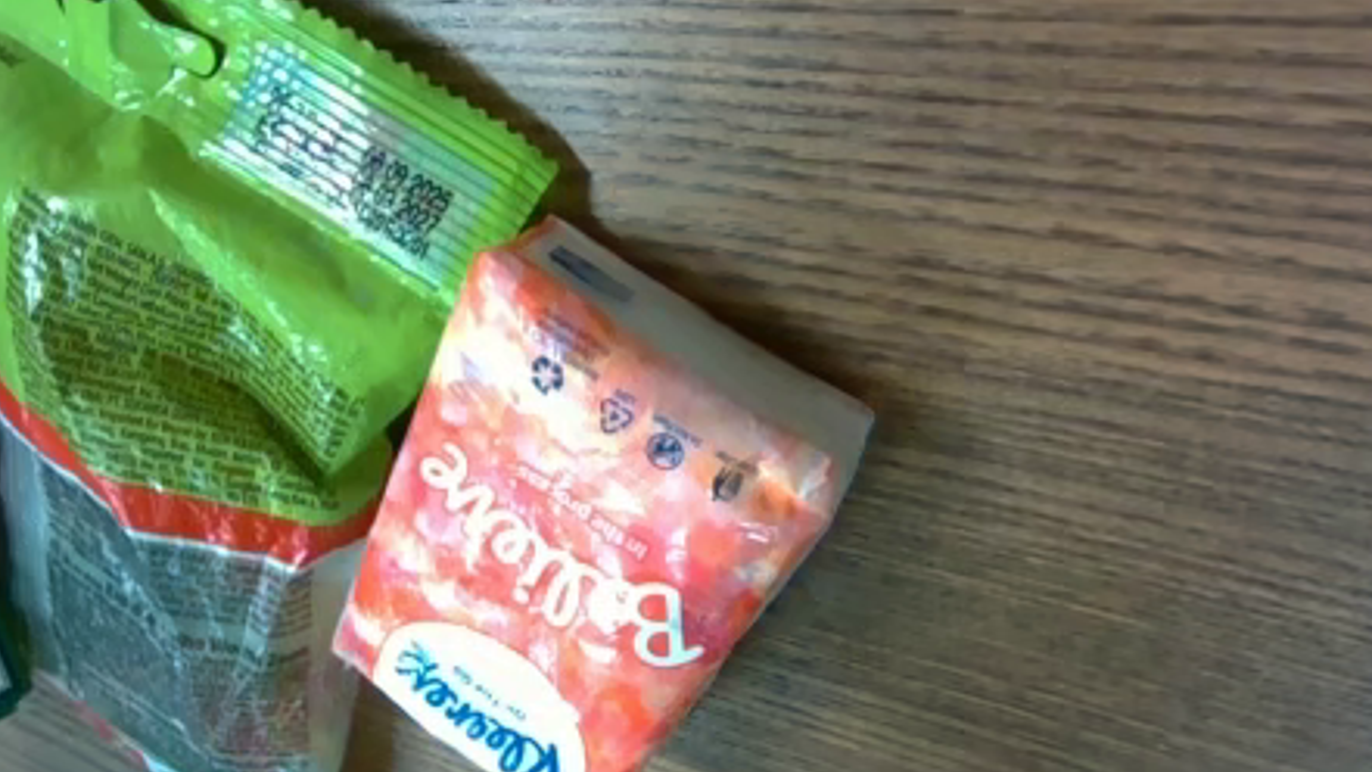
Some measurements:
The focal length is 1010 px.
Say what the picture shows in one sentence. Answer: The picture shows a pink and orange Kleenex tissue pack beside a green, red and clear plastic bag on a wood-grain surface.
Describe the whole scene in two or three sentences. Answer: A pink and orange Kleenex tissue pack lies on a brown wood-grain surface, with its printed text upside down. To its left is a shiny, crinkled plastic bag in green, red and clear sections, with small print and a printed date on it. The right side of the surface is empty.
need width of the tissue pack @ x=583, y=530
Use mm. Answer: 52 mm.
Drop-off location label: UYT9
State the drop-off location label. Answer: UYT9
